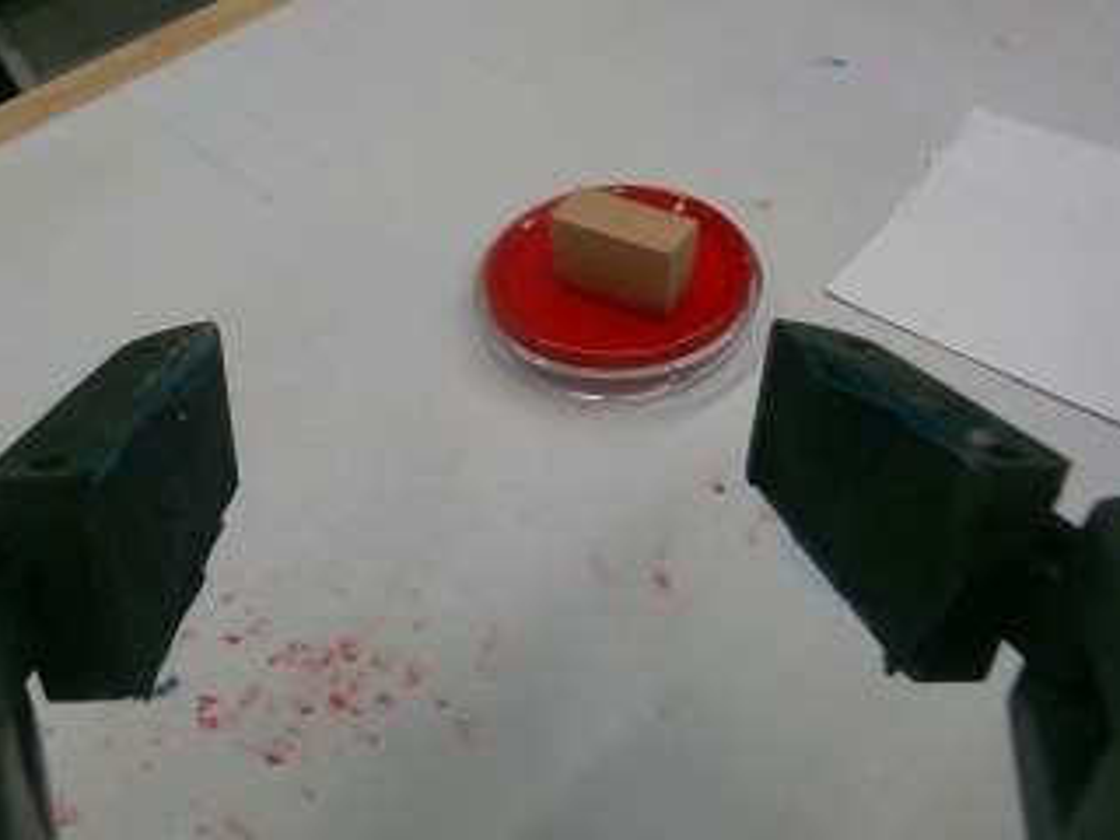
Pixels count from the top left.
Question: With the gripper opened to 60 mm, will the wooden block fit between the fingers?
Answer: yep

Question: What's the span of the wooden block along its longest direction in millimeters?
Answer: 38 mm

